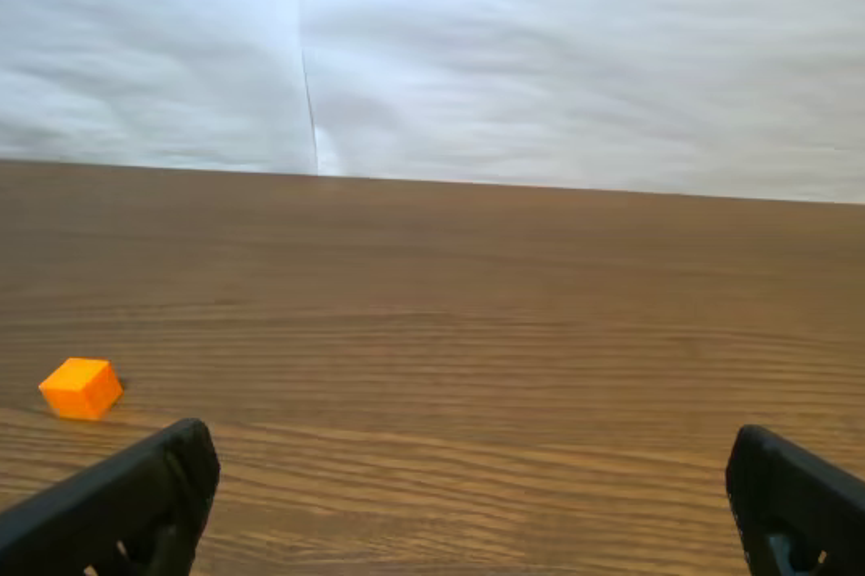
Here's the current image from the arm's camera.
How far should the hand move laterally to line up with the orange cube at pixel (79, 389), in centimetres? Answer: Left: 23.6 centimetres
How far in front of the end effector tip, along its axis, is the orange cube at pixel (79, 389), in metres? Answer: 0.169 metres
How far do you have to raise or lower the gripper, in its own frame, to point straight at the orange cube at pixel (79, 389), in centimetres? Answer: Down: 12.6 centimetres
